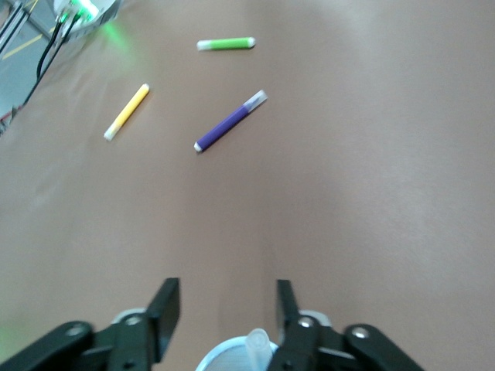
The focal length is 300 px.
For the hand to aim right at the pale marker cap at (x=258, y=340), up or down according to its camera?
down
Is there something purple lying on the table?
Yes, there is a purple marker on the table.
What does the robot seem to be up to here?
It seems to be getting ready to pick up the markers scattered on the table.
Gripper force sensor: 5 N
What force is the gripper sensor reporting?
The gripper force sensor is reporting 5 N.
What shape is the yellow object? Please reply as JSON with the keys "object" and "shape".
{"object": "yellow marker", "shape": "cylinder"}
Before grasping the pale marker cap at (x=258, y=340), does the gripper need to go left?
no
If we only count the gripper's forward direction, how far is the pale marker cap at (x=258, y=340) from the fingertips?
0.034 meters
